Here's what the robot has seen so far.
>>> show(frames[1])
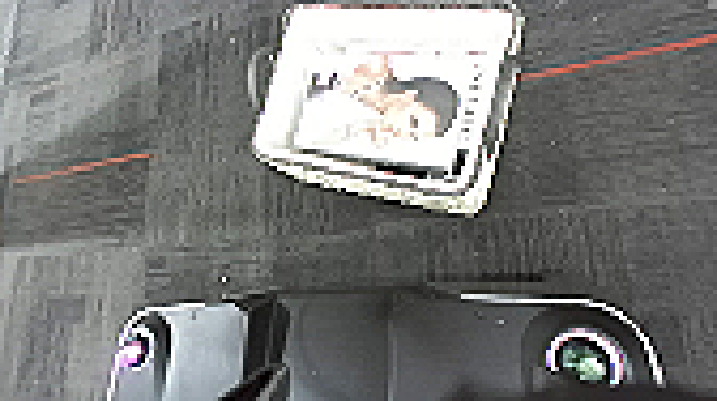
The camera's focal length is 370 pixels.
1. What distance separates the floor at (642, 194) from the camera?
~22.0 inches
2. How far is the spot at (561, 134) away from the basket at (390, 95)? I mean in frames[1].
~11.5 inches
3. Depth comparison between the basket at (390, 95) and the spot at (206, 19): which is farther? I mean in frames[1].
The spot at (206, 19)
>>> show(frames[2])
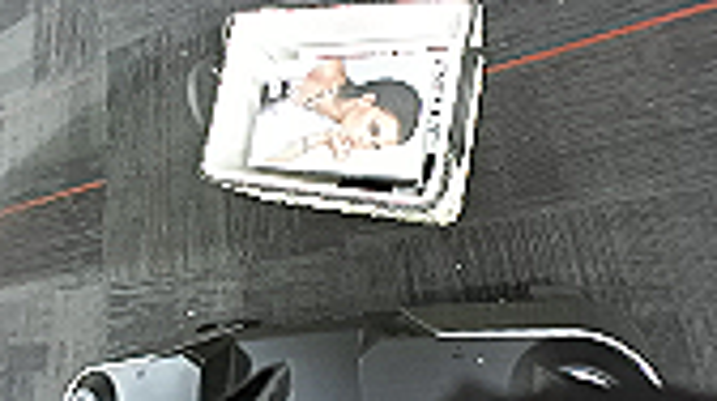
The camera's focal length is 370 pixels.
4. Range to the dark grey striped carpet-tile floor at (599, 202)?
~20.5 inches
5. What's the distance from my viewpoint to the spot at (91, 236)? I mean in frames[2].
~35.9 inches
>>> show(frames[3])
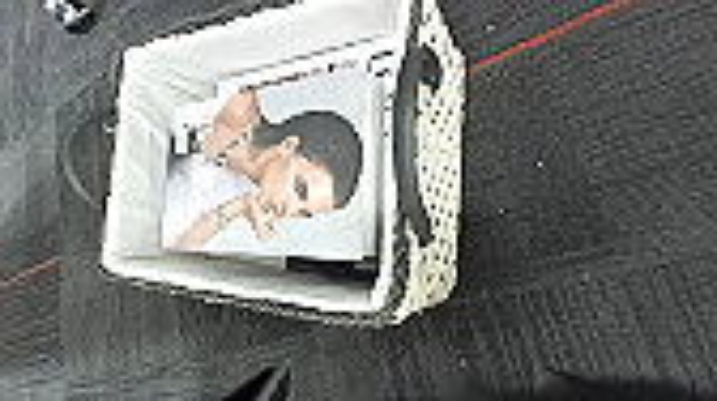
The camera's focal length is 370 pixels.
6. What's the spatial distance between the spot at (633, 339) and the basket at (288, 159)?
~13.8 inches
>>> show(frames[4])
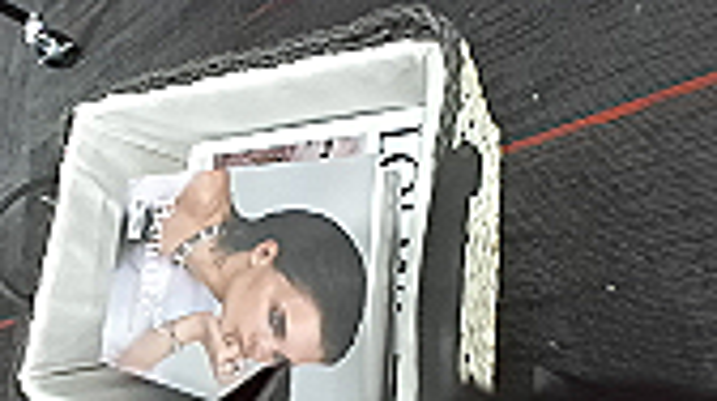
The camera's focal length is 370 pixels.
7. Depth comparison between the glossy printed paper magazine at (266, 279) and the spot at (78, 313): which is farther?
The spot at (78, 313)
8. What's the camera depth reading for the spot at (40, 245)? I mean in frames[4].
~28.3 inches
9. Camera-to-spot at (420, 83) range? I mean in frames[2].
~19.5 inches
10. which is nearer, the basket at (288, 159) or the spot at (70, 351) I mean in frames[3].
The basket at (288, 159)
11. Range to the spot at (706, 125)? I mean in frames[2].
~19.2 inches
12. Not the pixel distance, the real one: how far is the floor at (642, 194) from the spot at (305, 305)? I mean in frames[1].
~20.7 inches
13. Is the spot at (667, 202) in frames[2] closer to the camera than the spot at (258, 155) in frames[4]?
No
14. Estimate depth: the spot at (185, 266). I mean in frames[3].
~16.7 inches
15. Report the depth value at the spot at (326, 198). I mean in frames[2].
~19.9 inches
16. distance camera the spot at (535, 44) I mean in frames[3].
~15.6 inches
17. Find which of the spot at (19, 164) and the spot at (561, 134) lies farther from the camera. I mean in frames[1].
The spot at (19, 164)
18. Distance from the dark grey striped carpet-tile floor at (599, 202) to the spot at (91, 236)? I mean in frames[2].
~41.8 inches
